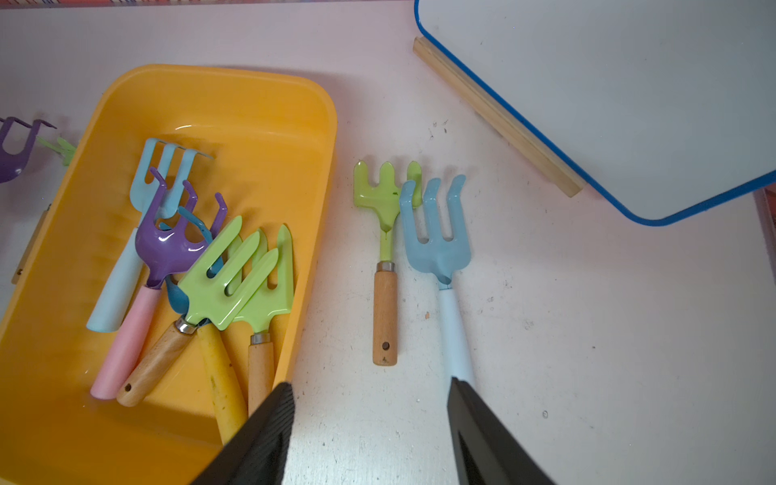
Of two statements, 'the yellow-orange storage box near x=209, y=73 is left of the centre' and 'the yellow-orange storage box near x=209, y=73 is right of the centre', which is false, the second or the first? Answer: the second
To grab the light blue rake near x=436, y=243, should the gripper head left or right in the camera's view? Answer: right
